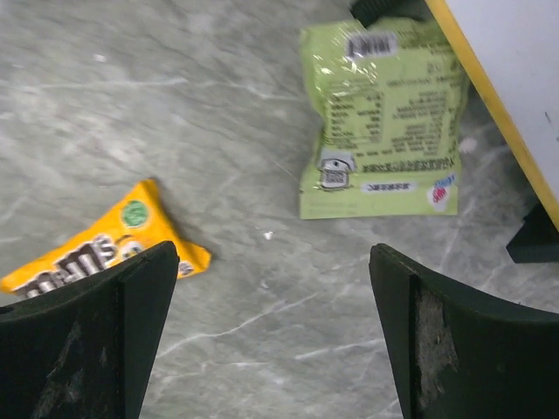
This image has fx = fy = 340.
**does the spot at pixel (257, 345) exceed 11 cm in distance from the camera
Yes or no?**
yes

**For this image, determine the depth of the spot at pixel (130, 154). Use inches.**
The camera is 7.8 in from the spot at pixel (130, 154).

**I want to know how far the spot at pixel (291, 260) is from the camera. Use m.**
About 0.217 m from the camera.

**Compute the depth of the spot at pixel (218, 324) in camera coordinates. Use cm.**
It's about 23.9 cm away.

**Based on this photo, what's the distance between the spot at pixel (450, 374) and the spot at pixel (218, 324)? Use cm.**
I'd say 18.8 cm.

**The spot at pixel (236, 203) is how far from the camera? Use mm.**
205 mm, roughly.

